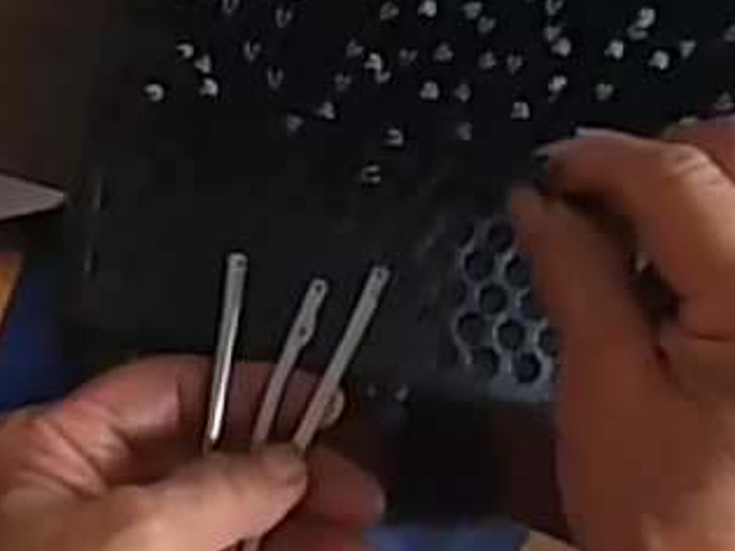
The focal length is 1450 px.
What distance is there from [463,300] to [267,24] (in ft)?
0.325

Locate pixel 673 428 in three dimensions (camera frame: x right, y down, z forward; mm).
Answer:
(65, 33, 314)

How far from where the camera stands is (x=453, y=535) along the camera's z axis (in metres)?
0.463

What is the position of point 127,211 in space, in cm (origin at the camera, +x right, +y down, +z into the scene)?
(-6.4, -1.7, 38.1)

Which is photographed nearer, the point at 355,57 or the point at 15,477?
the point at 15,477

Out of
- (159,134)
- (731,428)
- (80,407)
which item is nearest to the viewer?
(731,428)

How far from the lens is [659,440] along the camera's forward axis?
0.315 metres

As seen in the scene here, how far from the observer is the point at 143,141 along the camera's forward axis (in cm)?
38.2

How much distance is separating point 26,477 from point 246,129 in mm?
99

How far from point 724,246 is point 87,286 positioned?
16.4cm

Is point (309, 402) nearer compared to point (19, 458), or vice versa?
point (19, 458)

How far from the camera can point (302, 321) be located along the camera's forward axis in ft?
1.172

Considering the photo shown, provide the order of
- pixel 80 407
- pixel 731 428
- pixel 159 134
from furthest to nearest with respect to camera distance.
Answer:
pixel 159 134 > pixel 80 407 > pixel 731 428

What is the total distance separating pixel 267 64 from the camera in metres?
0.351

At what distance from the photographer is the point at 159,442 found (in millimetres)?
349

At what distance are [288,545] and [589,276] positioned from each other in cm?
9.8

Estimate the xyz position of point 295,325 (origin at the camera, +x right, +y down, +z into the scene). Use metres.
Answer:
(-0.018, 0.012, 0.357)

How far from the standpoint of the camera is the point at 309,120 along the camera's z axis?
0.352 metres

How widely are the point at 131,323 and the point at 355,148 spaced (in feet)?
0.250

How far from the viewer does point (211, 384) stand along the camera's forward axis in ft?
1.170

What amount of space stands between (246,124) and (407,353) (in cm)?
8.6

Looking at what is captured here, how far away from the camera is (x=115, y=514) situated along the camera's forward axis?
1.009ft

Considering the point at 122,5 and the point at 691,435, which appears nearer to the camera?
the point at 691,435
